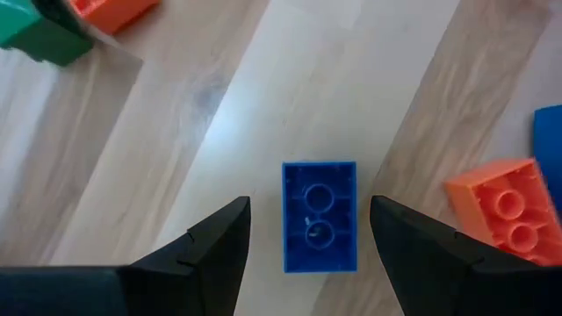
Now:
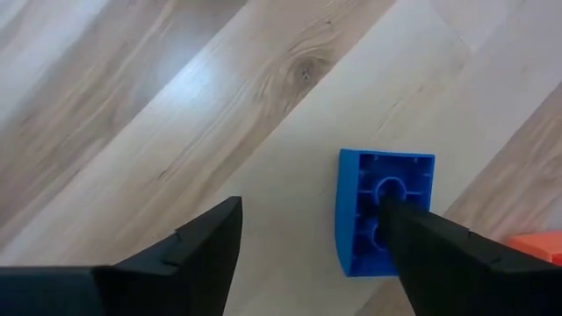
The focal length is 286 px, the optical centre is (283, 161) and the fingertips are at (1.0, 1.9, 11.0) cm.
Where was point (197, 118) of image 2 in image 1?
[133, 168]
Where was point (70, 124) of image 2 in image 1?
[47, 199]
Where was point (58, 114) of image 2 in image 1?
[37, 195]
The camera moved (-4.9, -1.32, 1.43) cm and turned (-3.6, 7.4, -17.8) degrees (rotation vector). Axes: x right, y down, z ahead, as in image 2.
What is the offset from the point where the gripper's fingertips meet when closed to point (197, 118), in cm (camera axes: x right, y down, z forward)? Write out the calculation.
In image 1: (133, 168)
Lens distortion: small
Without the rotation = (133, 168) rotated by (3.6, -7.4, 17.8) degrees = (90, 94)
Parallax in x = 90 - 197 = -107 px
Pixels from centre = 90 - 283 = -193 px
Depth = (focal length * move right - pixels from centre * move ahead) / parallax = (286 * (-4.9) - (-193) * 1.43) / (-107) = (-1401.4 - (-275.99)) / (-107) = -1125.41 / (-107) = 10.5 cm
Right of the camera = (x - centre x) * depth / focal length = (197 - 283) * 10.5 / 286 = -3.2 cm
Down from the camera = (y - centre y) * depth / focal length = (118 - 161) * 10.5 / 286 = -1.6 cm
Offset = (right, down, depth) - fingertips = (-3.2, -1.6, 10.5) - (1.0, 1.9, 11.0) = (-4.2, -3.5, -0.5) cm
Between the fingers? no
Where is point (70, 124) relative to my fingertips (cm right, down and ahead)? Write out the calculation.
In image 1: (47, 199)
Lens distortion: small
Without the rotation = (47, 199) rotated by (3.6, -7.4, 17.8) degrees = (-21, 95)
Parallax in x = -21 - 70 = -91 px
Pixels from centre = -21 - 283 = -304 px
Depth = (focal length * move right - pixels from centre * move ahead) / parallax = (286 * (-4.9) - (-304) * 1.43) / (-91) = (-1401.4 - (-434.72)) / (-91) = -966.68 / (-91) = 10.6 cm
Right of the camera = (x - centre x) * depth / focal length = (70 - 283) * 10.6 / 286 = -7.9 cm
Down from the camera = (y - centre y) * depth / focal length = (124 - 161) * 10.6 / 286 = -1.4 cm
Offset = (right, down, depth) - fingertips = (-7.9, -1.4, 10.6) - (1.0, 1.9, 11.0) = (-8.9, -3.3, -0.4) cm
Between the fingers? no
